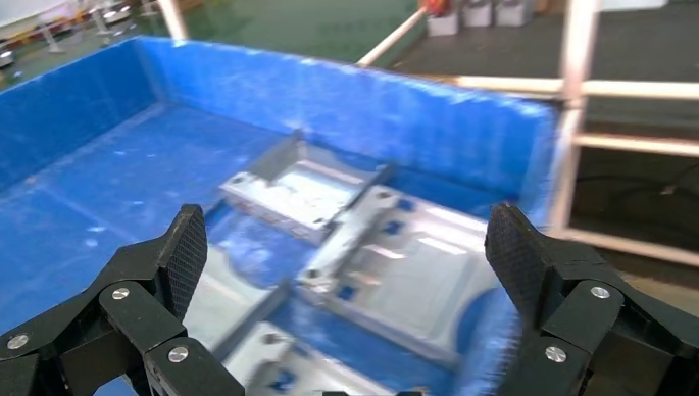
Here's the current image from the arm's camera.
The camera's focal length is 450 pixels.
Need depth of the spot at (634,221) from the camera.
Its depth is about 1165mm.

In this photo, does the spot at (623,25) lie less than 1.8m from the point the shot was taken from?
yes

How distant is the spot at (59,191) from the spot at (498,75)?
It comes to 996mm.

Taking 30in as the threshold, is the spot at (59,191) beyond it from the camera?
no

